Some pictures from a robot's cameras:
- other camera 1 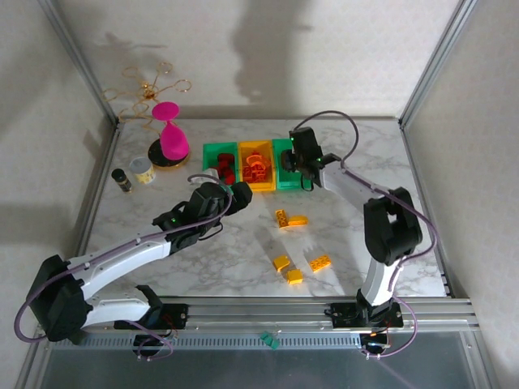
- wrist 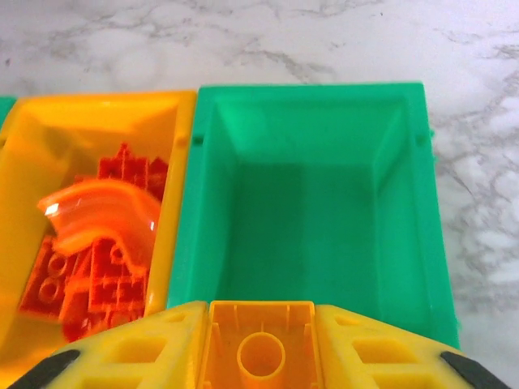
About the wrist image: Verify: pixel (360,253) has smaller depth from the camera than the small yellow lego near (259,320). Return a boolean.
False
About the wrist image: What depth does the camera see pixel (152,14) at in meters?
0.318 m.
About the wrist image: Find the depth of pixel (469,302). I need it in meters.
0.196 m.
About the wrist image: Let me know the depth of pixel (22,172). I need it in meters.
0.196 m.
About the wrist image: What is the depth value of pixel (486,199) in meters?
0.215 m.
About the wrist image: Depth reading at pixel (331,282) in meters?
0.209 m.
